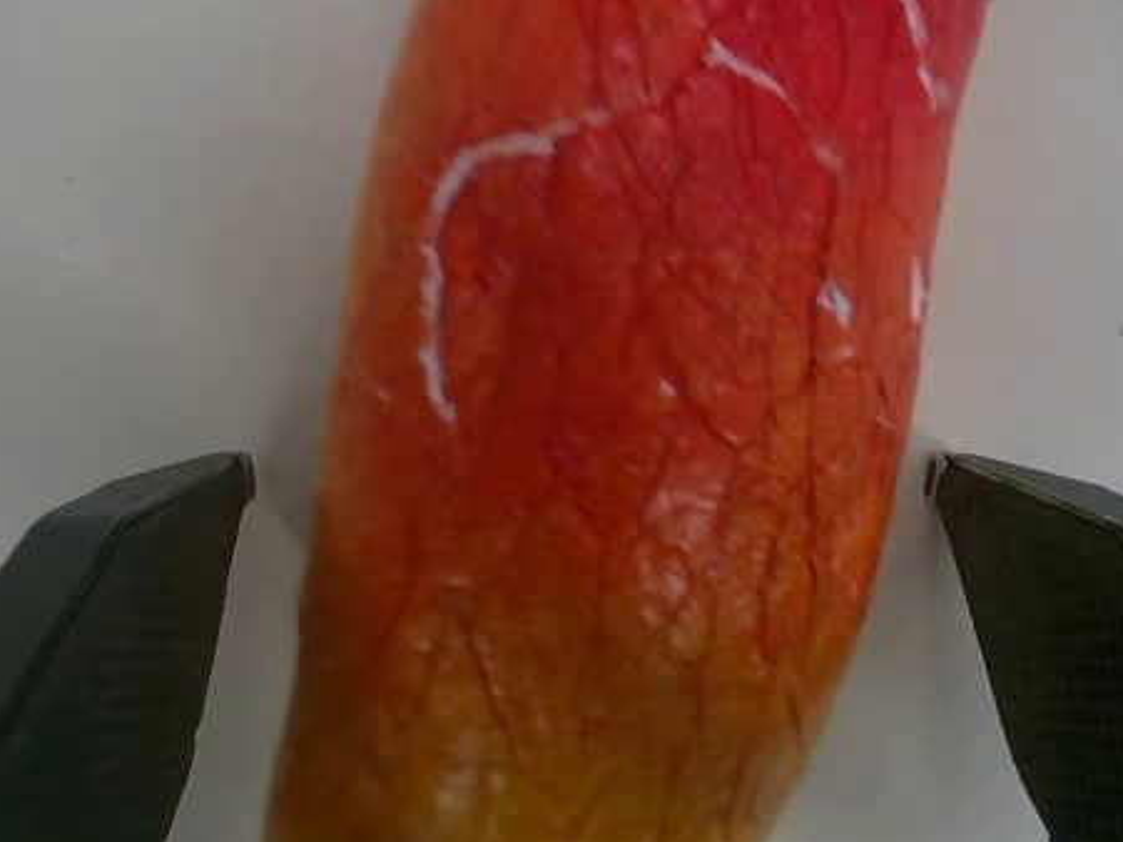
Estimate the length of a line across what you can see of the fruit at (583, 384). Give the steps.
Real size ≈ 4.5 cm
Opposite edges: (344, 340), (904, 445)
Size in pixels = √((904 − 344)² + (445 − 340)²) = 570 px
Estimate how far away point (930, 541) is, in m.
0.10
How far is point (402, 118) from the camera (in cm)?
7.3
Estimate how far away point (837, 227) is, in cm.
6.9
